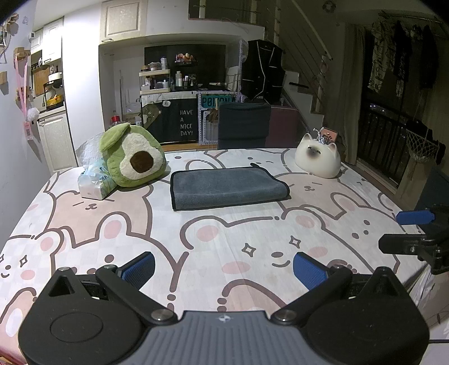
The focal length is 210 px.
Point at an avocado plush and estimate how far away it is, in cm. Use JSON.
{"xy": [132, 157], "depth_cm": 53.0}
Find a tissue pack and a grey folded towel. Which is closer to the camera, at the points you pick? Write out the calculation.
Tissue pack: pixel (95, 182), depth ≈ 48.4 cm
Grey folded towel: pixel (229, 187), depth ≈ 56.0 cm
Compare the depths: 48.4 < 56.0
Closer: tissue pack
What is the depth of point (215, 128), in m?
2.21
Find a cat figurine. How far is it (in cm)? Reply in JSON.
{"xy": [318, 157], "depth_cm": 64.1}
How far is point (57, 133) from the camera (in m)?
1.73
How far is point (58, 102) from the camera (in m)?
1.56
